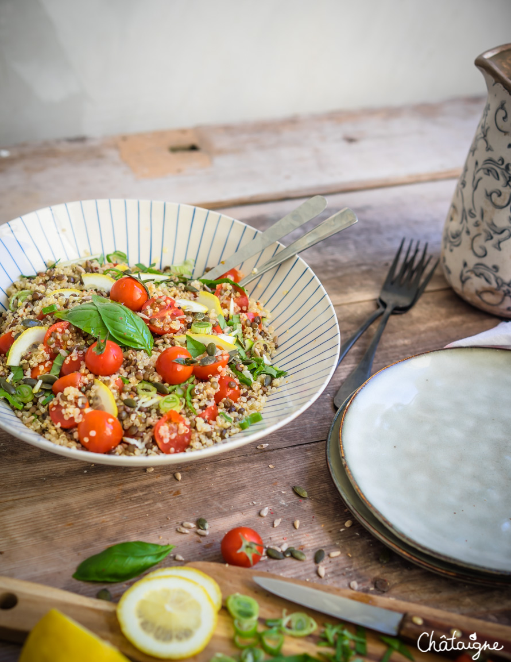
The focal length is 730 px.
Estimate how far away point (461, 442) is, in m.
0.480
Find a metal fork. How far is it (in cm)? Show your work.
Pixel: (388, 304)
Edges: (335, 405), (426, 243)
Apparent size = sqrt((426 - 335)**2 + (405 - 243)**2) = 186 px
True size ~ 15.7 cm
Depth = focal length * true size / apparent size = 730 * 15.7 / 186 = 61.6 cm
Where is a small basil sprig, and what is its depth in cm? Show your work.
Pixel: (122, 562)
Edges: (73, 575), (174, 546)
Apparent size = sqrt((174 - 73)**2 + (575 - 546)**2) = 105 px
True size ~ 6.1 cm
Depth = focal length * true size / apparent size = 730 * 6.1 / 105 = 42.4 cm
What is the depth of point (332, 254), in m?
0.680
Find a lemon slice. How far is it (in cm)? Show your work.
Pixel: (193, 577)
Edges: (153, 570), (221, 592)
Apparent size = sqrt((221 - 153)**2 + (592 - 570)**2) = 71 px
True size ~ 3.9 cm
Depth = focal length * true size / apparent size = 730 * 3.9 / 71 = 40.1 cm
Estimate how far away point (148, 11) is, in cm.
79.0
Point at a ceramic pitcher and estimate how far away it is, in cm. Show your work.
Pixel: (483, 200)
Edges: (475, 304), (497, 47)
Apparent size = sqrt((497 - 475)**2 + (304 - 47)**2) = 258 px
True size ~ 19.6 cm
Depth = focal length * true size / apparent size = 730 * 19.6 / 258 = 55.5 cm
